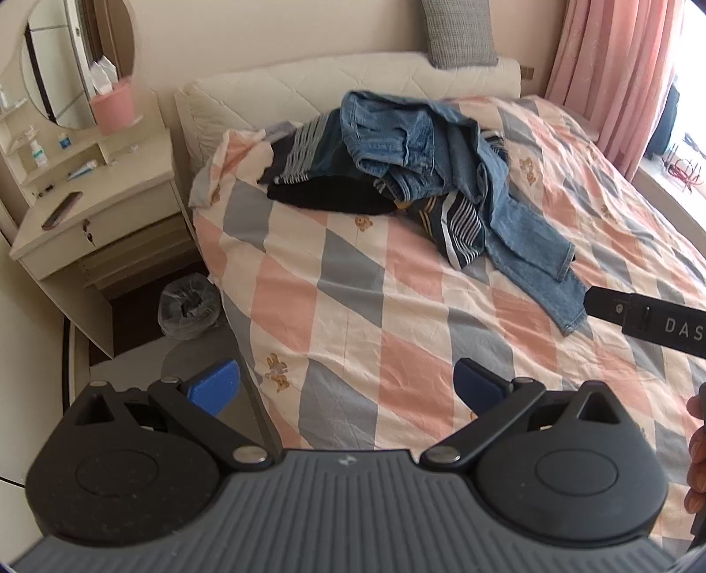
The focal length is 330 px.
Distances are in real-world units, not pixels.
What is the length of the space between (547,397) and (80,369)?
1.497m

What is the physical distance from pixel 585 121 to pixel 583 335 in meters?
1.636

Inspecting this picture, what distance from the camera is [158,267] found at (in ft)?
4.288

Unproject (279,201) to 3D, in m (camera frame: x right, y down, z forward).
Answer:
(-0.145, -0.163, 0.668)

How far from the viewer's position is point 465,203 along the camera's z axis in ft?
2.153

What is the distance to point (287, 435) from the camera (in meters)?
0.477

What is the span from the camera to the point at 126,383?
1027mm

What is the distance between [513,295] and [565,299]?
0.138 metres

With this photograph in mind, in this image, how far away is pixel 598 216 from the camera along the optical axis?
0.794 meters

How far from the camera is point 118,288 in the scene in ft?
4.107

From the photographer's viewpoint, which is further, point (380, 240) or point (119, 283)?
point (119, 283)

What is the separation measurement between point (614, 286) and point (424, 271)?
0.540 m

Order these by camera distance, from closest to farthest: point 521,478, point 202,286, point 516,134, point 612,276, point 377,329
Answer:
point 521,478
point 377,329
point 612,276
point 516,134
point 202,286

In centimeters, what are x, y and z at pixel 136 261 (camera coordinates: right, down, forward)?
(-82.8, -6.8, 108.7)

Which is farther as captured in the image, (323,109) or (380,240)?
(323,109)

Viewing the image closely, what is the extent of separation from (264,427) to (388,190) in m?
0.810

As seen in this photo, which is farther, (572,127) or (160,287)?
(160,287)

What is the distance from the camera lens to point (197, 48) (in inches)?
30.26

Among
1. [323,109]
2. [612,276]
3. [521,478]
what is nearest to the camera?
[521,478]

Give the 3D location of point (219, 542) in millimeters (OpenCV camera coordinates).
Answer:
(-20, 41, 35)

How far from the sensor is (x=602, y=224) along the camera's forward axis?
77.8cm

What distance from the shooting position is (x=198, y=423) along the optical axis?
6.9 centimetres

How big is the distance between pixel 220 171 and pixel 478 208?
0.605 meters
